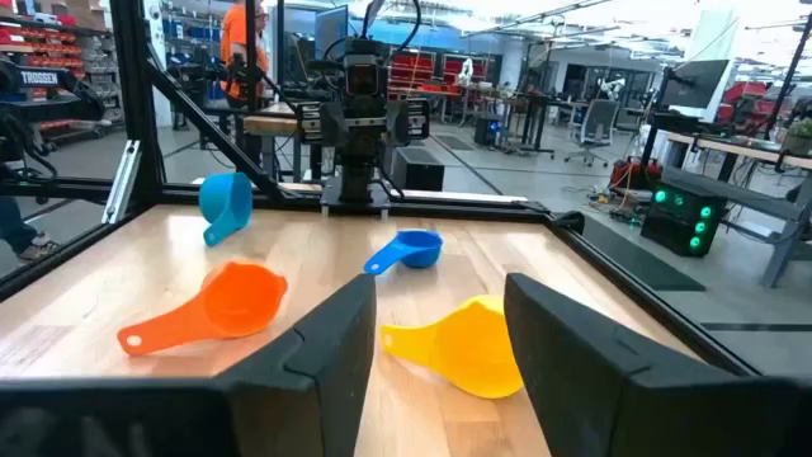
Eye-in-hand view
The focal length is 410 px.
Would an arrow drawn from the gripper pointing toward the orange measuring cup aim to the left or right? Left
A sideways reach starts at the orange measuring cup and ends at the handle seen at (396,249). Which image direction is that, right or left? Right
